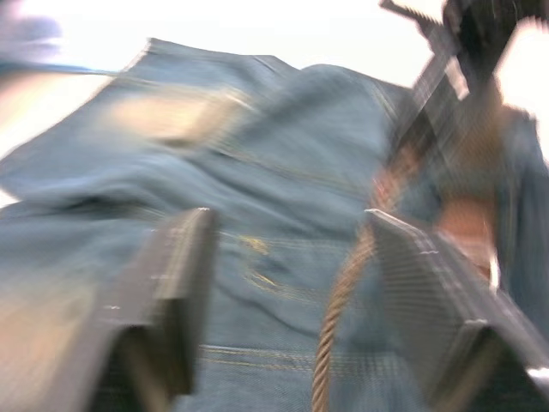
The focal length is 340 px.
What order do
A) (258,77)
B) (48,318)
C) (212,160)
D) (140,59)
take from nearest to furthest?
1. (48,318)
2. (212,160)
3. (258,77)
4. (140,59)

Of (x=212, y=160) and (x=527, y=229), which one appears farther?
(x=212, y=160)

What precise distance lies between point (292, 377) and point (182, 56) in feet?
1.327

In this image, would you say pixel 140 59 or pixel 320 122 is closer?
pixel 320 122

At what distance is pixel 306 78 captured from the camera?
0.360 meters

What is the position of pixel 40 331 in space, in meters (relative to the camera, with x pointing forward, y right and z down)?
(0.244, -0.169, 0.092)

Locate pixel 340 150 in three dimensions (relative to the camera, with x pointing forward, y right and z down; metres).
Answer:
(0.301, 0.060, -0.048)

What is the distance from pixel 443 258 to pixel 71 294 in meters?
0.270

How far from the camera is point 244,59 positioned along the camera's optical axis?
0.407 meters

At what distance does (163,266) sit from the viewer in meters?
0.068

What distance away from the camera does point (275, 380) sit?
0.201m

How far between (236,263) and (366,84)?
23.1 cm

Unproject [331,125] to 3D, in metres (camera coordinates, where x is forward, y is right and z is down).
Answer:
(0.321, 0.055, -0.075)

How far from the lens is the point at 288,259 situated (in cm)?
24.4

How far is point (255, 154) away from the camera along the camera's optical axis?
0.310 m

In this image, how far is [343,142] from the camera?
30.6 cm

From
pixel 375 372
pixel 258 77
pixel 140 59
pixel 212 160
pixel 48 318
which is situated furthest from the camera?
pixel 140 59

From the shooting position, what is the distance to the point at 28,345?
240 mm

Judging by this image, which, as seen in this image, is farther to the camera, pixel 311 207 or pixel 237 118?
pixel 237 118

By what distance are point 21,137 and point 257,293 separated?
13.65 inches

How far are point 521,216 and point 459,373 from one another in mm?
220

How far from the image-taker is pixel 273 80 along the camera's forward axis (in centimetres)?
36.8

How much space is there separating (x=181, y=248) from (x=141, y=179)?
247 mm
